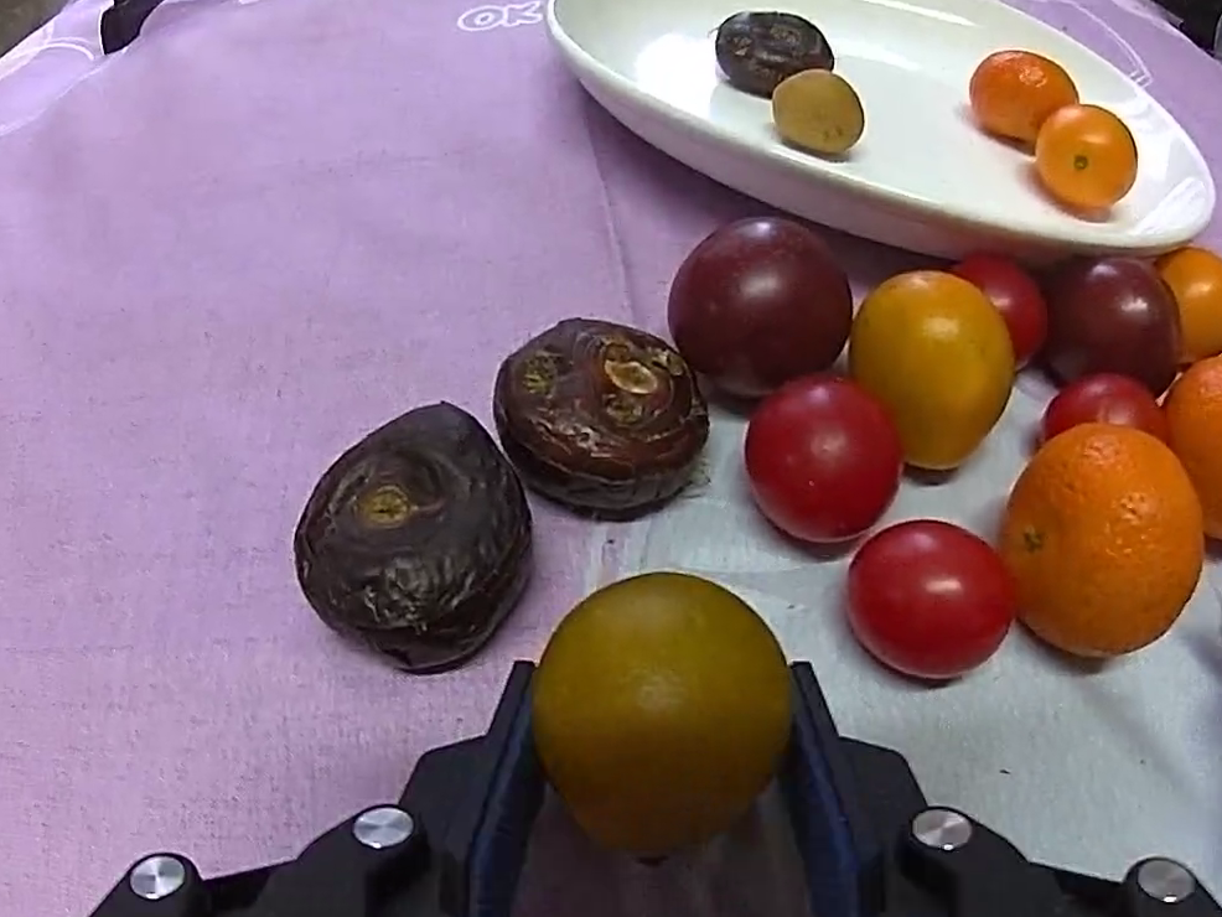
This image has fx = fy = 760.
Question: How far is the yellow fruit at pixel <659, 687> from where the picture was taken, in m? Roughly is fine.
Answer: Maybe 0.09m.

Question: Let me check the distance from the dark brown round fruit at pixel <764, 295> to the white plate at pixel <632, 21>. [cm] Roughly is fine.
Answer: It's about 19cm.

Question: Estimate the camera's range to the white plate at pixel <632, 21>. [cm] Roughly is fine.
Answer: 26cm.

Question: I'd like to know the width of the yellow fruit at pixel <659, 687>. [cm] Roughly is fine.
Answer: 4cm wide.

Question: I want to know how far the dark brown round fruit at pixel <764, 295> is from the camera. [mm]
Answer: I'd estimate 147mm.

